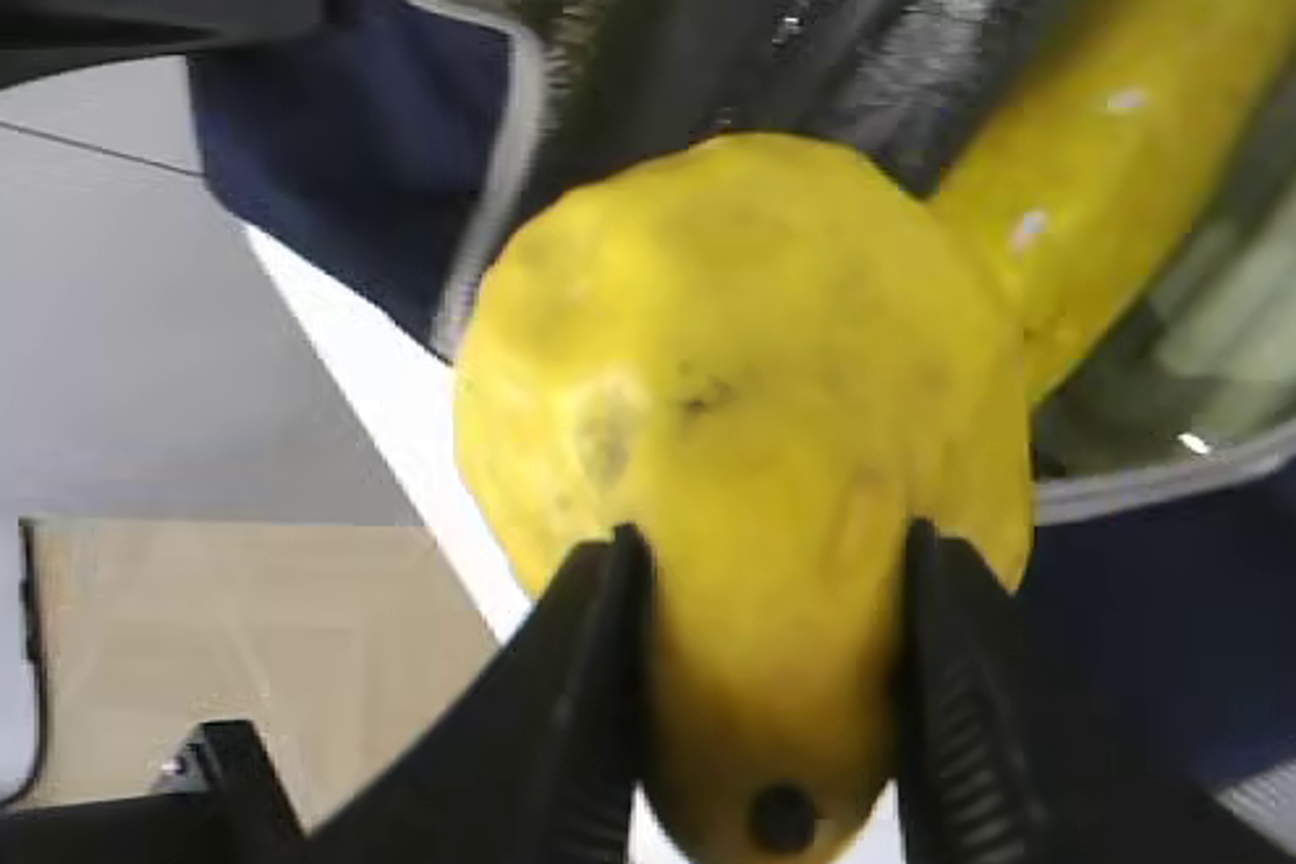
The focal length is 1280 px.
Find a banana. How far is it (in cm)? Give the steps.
Location: (1095, 166)
Opposite edges: (1066, 19), (1250, 114)
Size in the image = √((1250 − 1066)² + (114 − 19)²) = 207 px
Physical size ≈ 3.7 cm
Depth = focal length × physical size ÷ size in the image = 1280 × 3.7 ÷ 207 = 22.9 cm
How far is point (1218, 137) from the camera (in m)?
0.231
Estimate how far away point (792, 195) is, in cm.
13.0
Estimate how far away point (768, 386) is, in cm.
11.4
